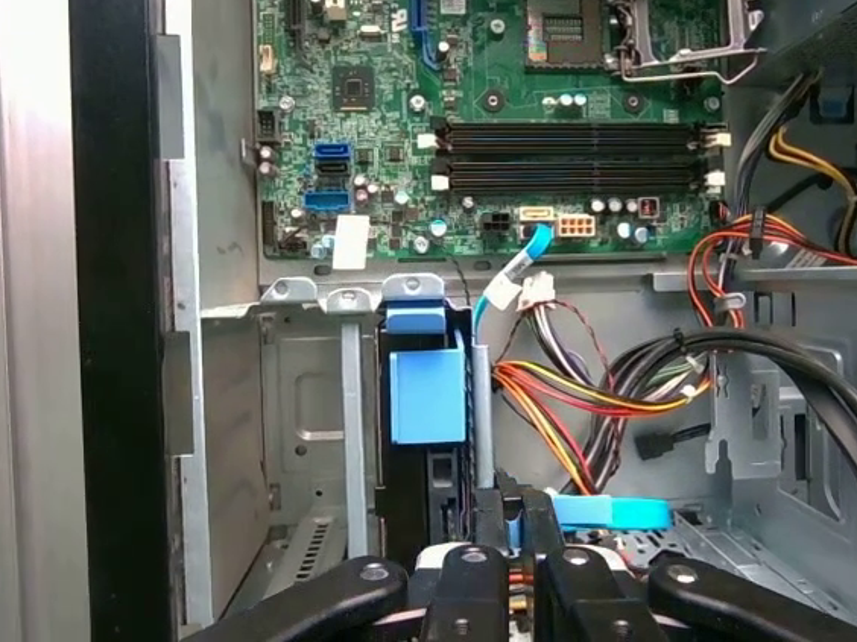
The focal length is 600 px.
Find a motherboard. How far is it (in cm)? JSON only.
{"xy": [450, 94], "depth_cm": 30.8}
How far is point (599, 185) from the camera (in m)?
0.311
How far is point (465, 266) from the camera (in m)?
0.316
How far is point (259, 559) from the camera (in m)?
0.283
